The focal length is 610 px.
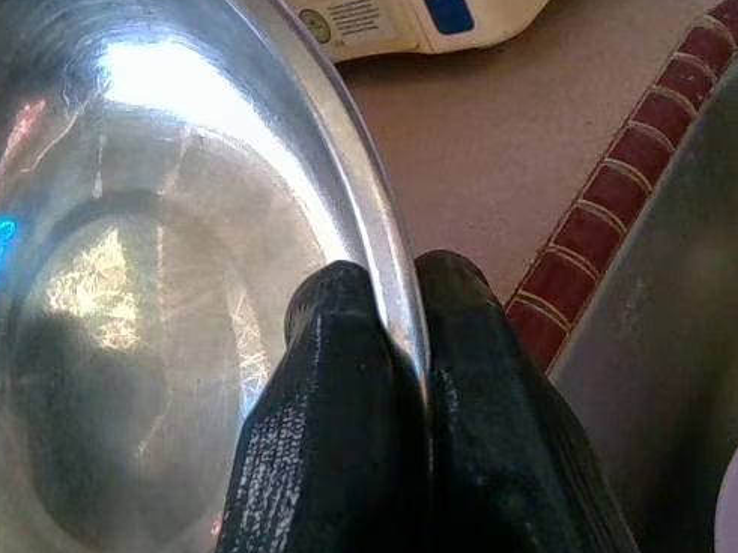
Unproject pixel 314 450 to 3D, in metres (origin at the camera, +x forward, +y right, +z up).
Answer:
(0.059, -0.005, -0.016)

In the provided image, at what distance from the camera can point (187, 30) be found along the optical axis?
11.5cm

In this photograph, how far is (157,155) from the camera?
0.442 feet

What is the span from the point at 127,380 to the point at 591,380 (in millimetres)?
130

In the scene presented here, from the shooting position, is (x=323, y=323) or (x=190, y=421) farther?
(x=190, y=421)

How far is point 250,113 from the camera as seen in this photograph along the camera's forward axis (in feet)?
0.381

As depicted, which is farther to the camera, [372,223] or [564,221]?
[564,221]

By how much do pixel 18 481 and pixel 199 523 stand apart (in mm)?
60

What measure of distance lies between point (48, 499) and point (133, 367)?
4.3cm

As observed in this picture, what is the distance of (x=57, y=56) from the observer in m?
0.136

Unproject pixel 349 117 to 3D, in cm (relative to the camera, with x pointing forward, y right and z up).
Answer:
(7.7, -0.3, 2.0)

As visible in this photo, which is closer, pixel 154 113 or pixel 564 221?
pixel 154 113

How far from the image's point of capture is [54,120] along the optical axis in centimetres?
14.6

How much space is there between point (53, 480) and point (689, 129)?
8.68 inches

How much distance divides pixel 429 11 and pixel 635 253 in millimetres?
121

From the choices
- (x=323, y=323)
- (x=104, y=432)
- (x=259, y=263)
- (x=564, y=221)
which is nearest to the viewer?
(x=323, y=323)

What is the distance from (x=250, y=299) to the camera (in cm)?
12.1

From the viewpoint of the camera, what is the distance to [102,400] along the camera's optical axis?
142 millimetres

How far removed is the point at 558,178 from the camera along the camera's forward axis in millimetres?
201

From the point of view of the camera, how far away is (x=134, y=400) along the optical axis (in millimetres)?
137

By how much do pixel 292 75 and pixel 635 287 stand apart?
0.503ft

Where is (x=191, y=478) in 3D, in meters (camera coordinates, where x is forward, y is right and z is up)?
(0.127, -0.037, -0.042)

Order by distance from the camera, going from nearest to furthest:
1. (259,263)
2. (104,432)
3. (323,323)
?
1. (323,323)
2. (259,263)
3. (104,432)
